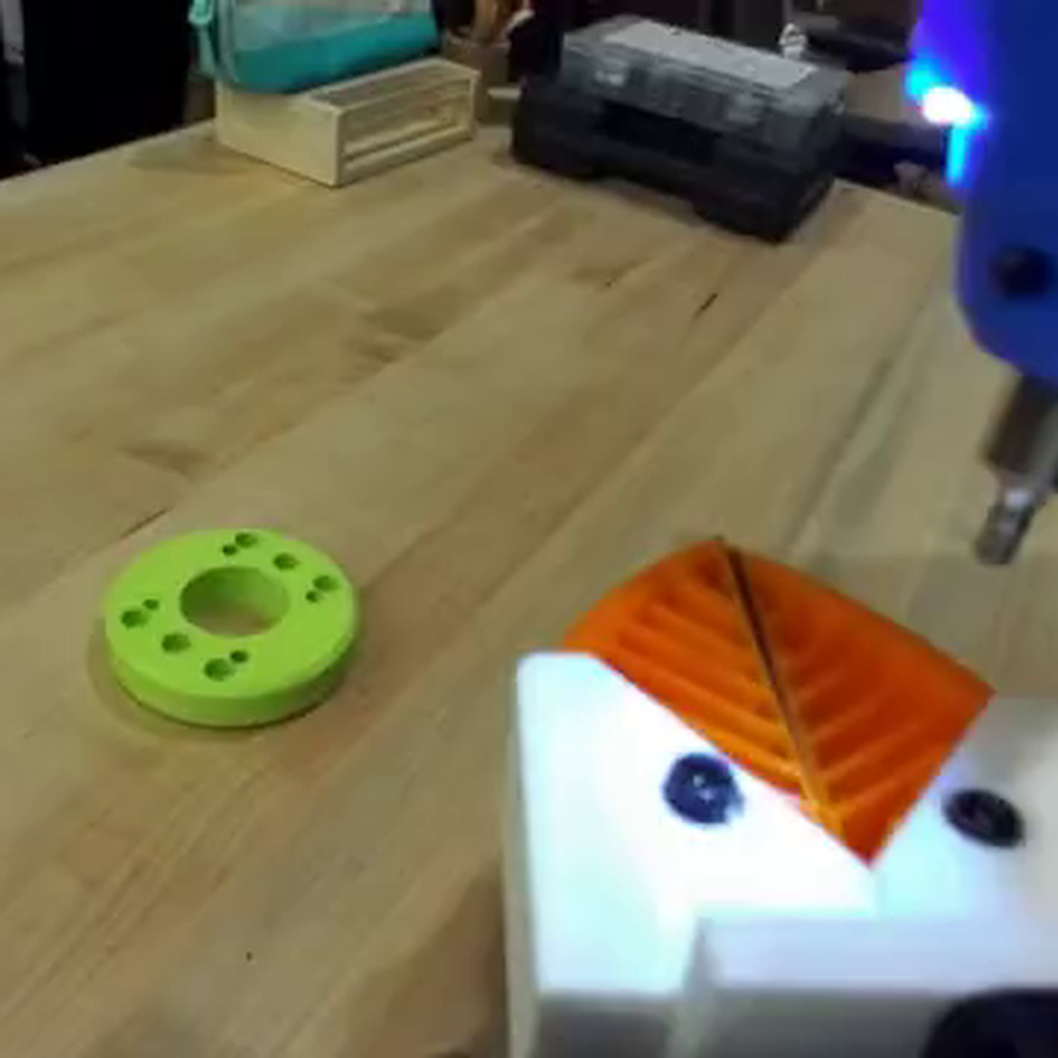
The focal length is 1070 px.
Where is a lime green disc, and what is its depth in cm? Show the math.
Pixel: (230, 603)
Endpoints: (104, 627), (357, 627)
Span in the image = 357 − 104 = 253 px
Real span ≈ 8.6 cm
Depth = focal length × real span ÷ span in the image = 1070 × 8.6 ÷ 253 = 36.4 cm
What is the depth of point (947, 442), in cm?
58.6
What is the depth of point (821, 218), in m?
0.848
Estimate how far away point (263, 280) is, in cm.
63.2
